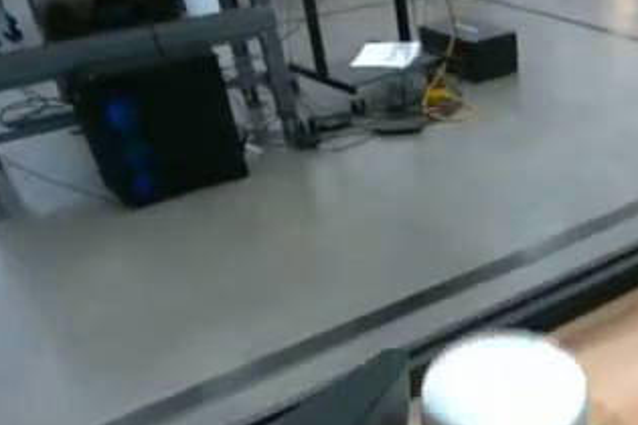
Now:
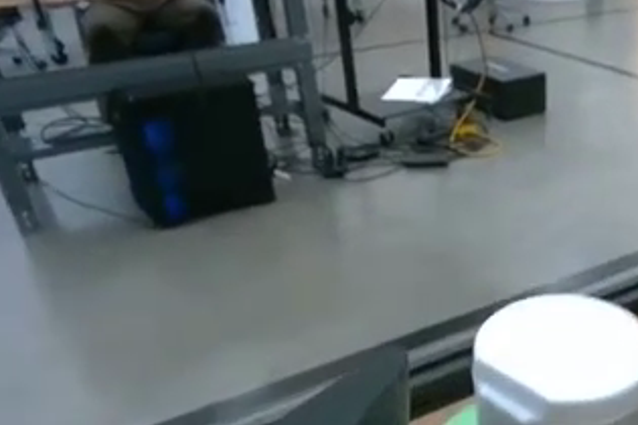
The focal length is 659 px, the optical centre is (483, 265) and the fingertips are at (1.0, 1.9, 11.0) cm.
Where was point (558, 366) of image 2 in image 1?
[504, 411]
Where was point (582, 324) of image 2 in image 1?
[524, 367]
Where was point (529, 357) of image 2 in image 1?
[479, 403]
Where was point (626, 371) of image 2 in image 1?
[562, 413]
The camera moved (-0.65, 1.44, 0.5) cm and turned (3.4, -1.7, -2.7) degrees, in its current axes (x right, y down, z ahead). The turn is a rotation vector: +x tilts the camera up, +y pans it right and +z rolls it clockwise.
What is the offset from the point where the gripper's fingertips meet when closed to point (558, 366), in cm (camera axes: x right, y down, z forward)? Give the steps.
Match in image 1: (504, 411)
Lens distortion: small
Without the rotation = (504, 411) rotated by (-3.4, 1.7, 2.7) degrees = (516, 454)
Shift in y = 454 - 366 = 88 px
Pixels from centre = 454 - 265 = 189 px
Depth = (focal length × move down - pixels from centre × move ahead) / shift = (659 × 1.44 - 189 × 0.5) / 88 = (948.96 - 94.5) / 88 = 854.46 / 88 = 9.7 cm
Right of the camera = (x - centre x) × depth / focal length = (558 - 483) × 9.7 / 659 = 1.1 cm
Down from the camera = (y - centre y) × depth / focal length = (366 - 265) × 9.7 / 659 = 1.5 cm
From the fingertips = (right, down, depth) - fingertips = (1.1, 1.5, 9.7) - (1.0, 1.9, 11.0) = (0.1, -0.4, -1.3) cm
Is that point where the fingertips would close? yes
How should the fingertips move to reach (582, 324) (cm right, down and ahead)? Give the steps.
Match in image 1: (524, 367)
Lens distortion: small
Without the rotation = (524, 367) rotated by (-3.4, 1.7, 2.7) degrees = (538, 410)
Shift in y = 410 - 324 = 86 px
Pixels from centre = 410 - 265 = 145 px
Depth = (focal length × move down - pixels from centre × move ahead) / shift = (659 × 1.44 - 145 × 0.5) / 86 = (948.96 - 72.5) / 86 = 876.46 / 86 = 10.2 cm
Right of the camera = (x - centre x) × depth / focal length = (582 - 483) × 10.2 / 659 = 1.5 cm
Down from the camera = (y - centre y) × depth / focal length = (324 - 265) × 10.2 / 659 = 0.9 cm
From the fingertips = (right, down, depth) - fingertips = (1.5, 0.9, 10.2) - (1.0, 1.9, 11.0) = (0.5, -1.0, -0.8) cm
Is that point where the fingertips would close? maybe
